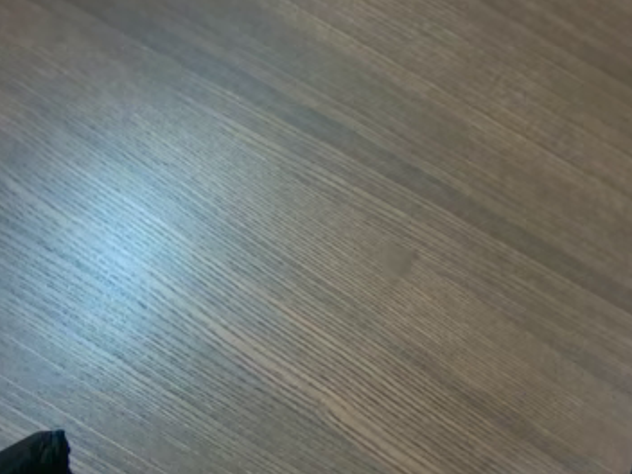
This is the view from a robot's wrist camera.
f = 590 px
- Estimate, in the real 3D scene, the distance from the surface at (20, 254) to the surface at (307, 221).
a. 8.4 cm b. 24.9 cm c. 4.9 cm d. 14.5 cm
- d.
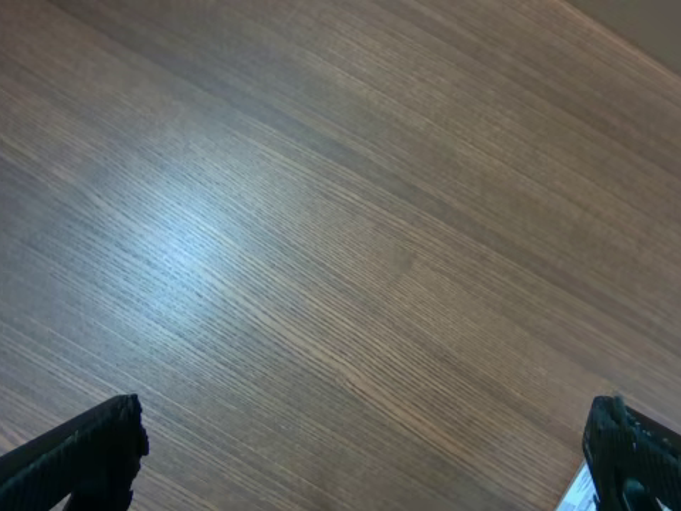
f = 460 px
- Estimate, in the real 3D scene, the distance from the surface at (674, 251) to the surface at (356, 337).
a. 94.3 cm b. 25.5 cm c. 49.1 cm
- b.
